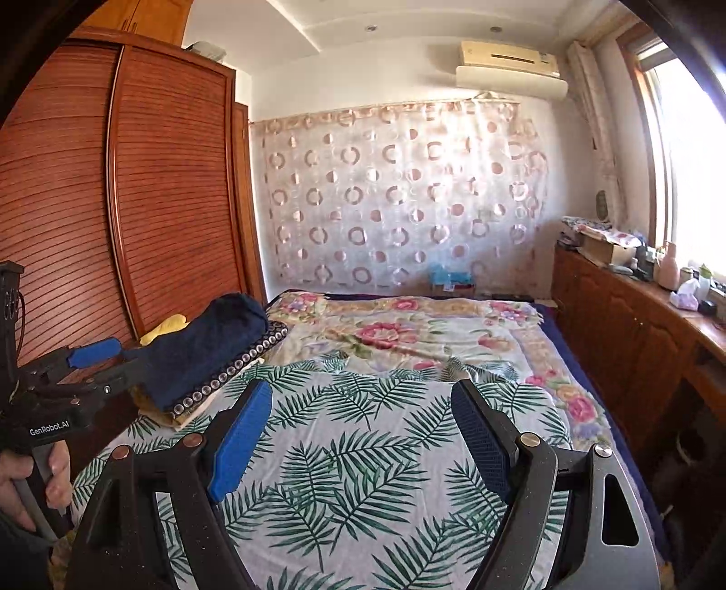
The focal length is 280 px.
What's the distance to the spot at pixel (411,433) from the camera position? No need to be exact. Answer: 32 centimetres
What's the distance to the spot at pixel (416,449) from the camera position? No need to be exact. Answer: 29 centimetres
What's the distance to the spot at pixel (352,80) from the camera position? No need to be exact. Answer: 164 centimetres
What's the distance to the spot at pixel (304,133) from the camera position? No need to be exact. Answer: 185 centimetres
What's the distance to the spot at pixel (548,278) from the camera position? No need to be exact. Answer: 183 centimetres
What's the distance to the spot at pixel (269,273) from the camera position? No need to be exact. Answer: 232 centimetres
